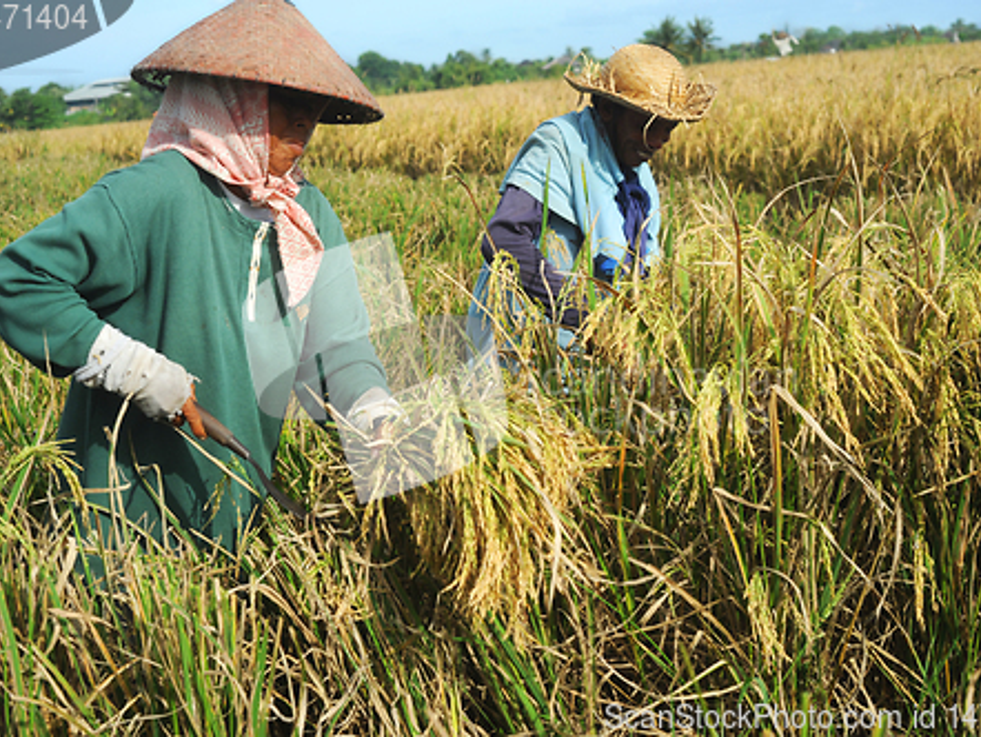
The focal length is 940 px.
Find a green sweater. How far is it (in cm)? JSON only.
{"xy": [185, 316], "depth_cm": 154.7}
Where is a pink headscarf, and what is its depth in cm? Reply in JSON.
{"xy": [238, 158], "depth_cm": 156.7}
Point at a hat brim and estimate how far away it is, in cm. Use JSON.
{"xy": [664, 109], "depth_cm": 221.2}
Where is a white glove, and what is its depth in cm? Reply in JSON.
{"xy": [136, 374], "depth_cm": 143.3}
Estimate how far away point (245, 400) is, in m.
1.63
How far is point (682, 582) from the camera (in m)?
1.46
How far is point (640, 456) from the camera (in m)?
1.52
